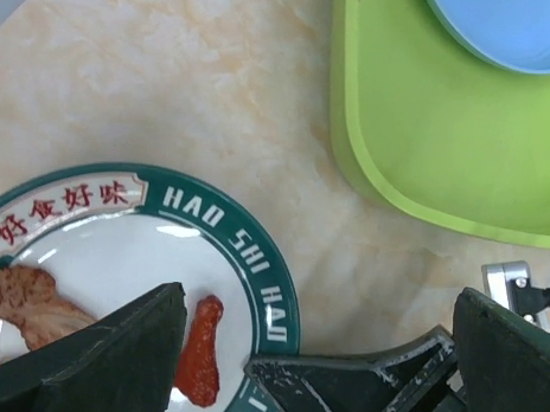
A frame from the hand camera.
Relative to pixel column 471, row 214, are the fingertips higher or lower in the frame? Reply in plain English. In the frame, the fingertips appear lower than pixel column 471, row 214.
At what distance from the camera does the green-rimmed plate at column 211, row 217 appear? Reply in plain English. Relative to the camera, the green-rimmed plate at column 211, row 217 sits at a depth of 0.303m.
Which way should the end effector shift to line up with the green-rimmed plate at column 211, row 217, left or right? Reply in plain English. From the hand's current position, the green-rimmed plate at column 211, row 217 is to the left.
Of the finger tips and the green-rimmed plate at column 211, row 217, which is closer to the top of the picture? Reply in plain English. The green-rimmed plate at column 211, row 217 is nearer the top of the picture than the finger tips.
